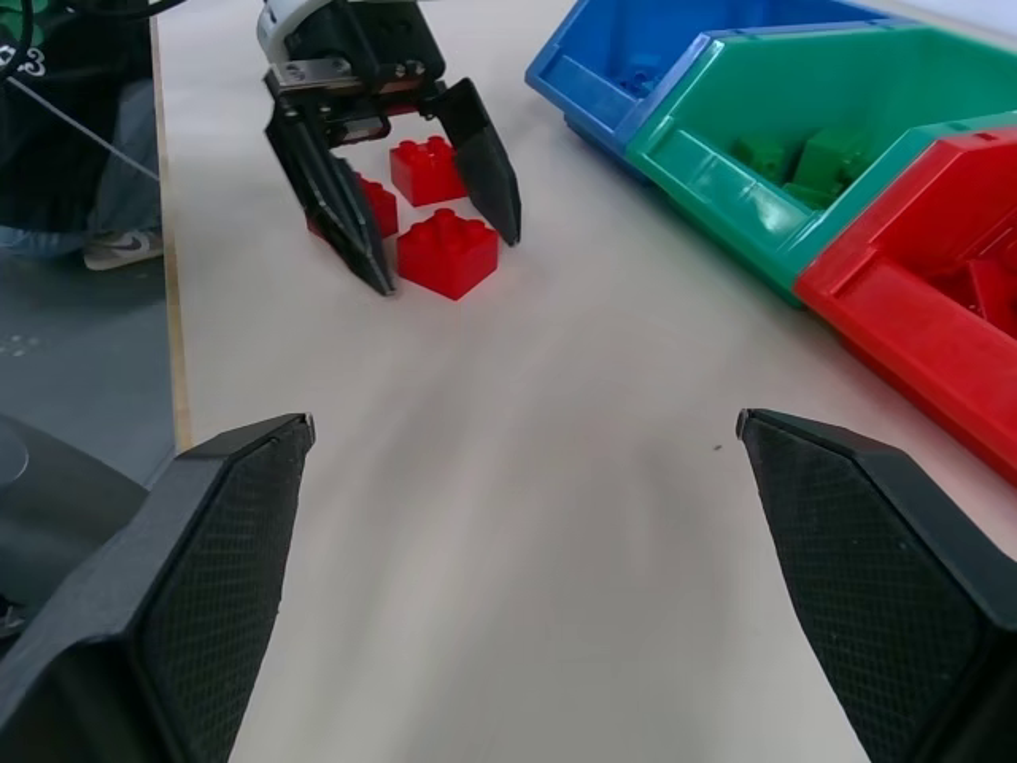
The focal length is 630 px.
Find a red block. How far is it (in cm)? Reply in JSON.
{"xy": [447, 253], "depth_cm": 24.4}
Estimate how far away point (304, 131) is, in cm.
23.7
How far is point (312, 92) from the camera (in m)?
0.239
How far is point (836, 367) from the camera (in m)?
0.224
